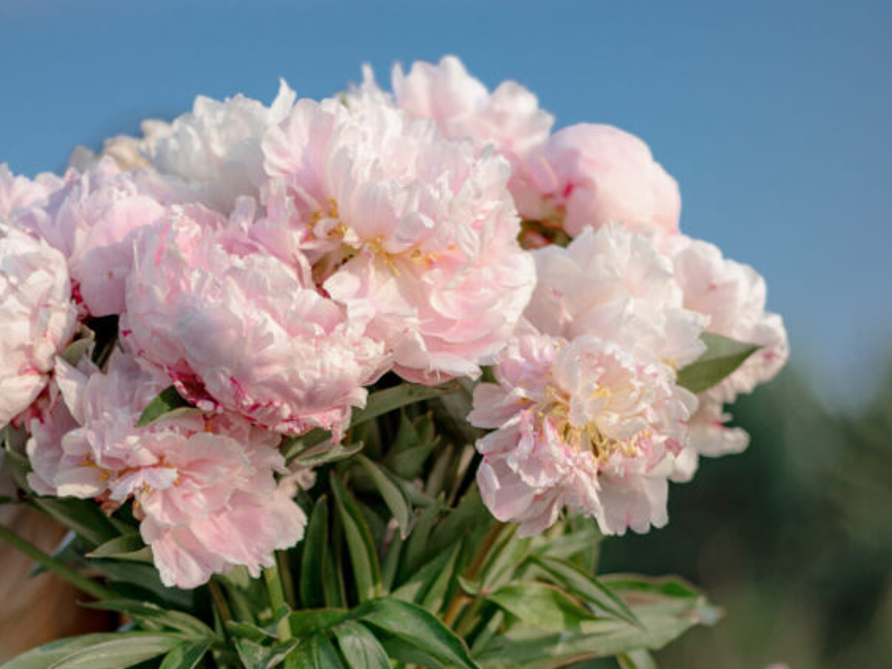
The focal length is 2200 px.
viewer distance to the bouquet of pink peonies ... 91 cm.
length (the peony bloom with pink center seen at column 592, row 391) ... 12 cm.
